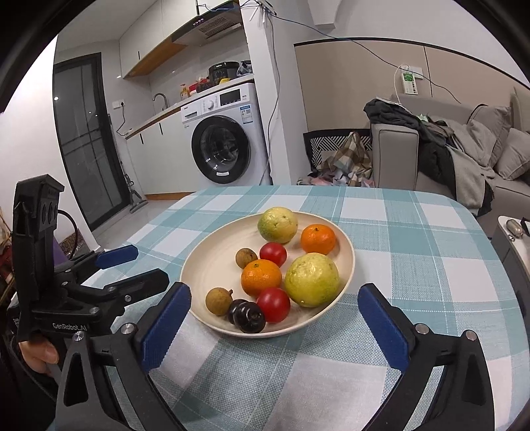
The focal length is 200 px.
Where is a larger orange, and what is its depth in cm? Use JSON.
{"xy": [262, 274], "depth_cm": 18.5}
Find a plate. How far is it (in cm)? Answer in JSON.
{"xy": [210, 267], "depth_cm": 25.3}
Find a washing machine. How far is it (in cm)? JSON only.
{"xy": [238, 165], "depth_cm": 122.2}
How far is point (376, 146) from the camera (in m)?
0.822
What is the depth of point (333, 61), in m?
1.078
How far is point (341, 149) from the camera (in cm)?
137.0
